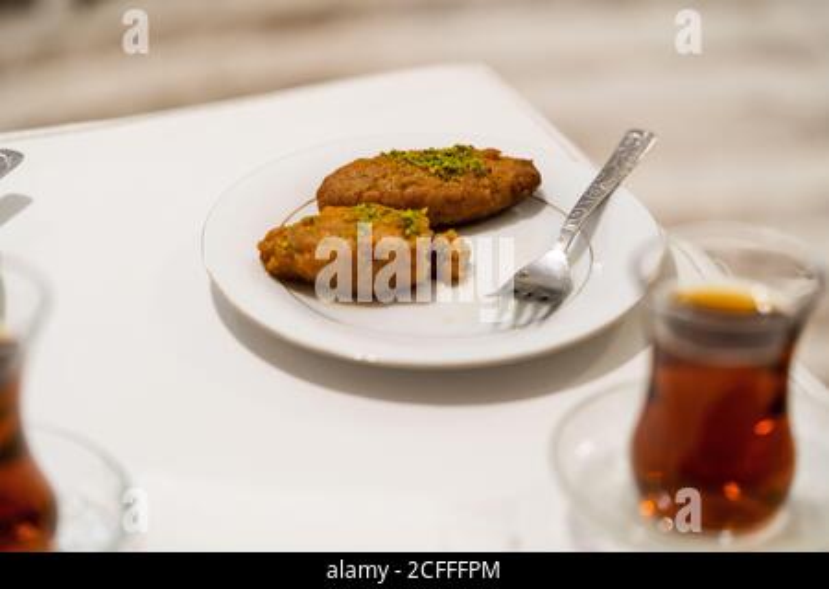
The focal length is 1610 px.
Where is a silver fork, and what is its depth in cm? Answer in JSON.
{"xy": [557, 260], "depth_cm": 63.0}
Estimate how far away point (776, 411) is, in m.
0.50
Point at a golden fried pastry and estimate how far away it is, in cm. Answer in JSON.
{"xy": [433, 183], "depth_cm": 67.2}
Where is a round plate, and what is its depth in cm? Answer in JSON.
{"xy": [443, 315], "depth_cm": 61.0}
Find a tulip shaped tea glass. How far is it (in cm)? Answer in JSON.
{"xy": [723, 374], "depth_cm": 49.8}
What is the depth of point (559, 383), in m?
0.58
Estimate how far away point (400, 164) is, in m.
0.69
